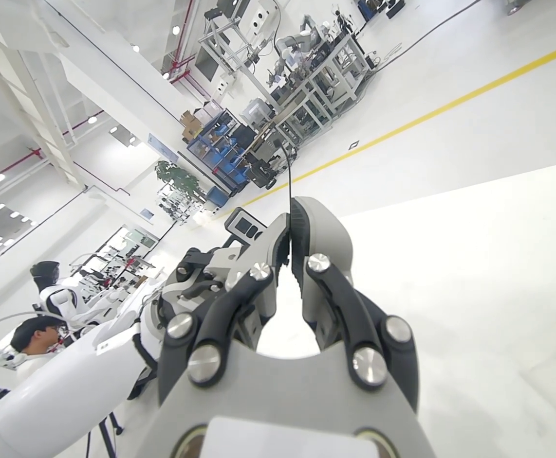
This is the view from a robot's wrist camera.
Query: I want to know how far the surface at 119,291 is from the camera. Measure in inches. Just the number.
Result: 100.7
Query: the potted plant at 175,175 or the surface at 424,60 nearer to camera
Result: surface at 424,60
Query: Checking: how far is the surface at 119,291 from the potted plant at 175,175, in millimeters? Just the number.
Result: 3648
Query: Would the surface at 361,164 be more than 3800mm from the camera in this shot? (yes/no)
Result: no
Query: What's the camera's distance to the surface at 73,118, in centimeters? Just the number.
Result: 545.6
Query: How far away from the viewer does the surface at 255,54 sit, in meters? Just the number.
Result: 3.713
